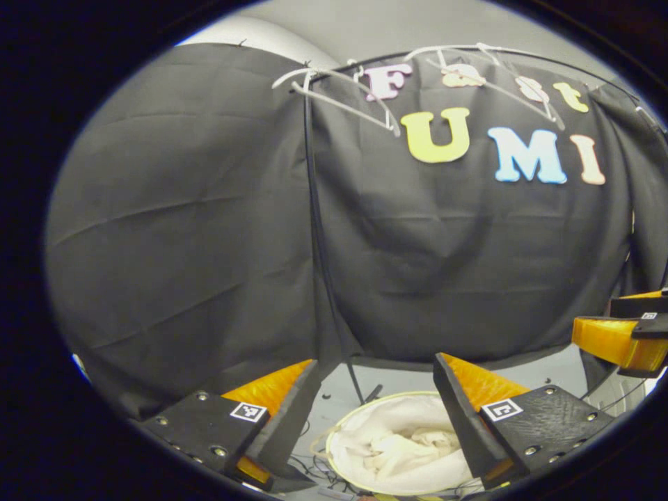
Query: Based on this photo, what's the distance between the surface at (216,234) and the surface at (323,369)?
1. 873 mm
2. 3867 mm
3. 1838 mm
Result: 1.
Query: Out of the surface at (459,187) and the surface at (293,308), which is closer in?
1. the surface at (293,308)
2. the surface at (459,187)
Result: 2.
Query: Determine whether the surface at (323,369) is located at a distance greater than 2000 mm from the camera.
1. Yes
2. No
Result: 2.
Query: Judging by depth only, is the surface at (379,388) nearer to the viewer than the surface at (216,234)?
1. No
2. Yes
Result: 1.
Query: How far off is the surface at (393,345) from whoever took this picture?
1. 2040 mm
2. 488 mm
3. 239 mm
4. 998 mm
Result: 4.
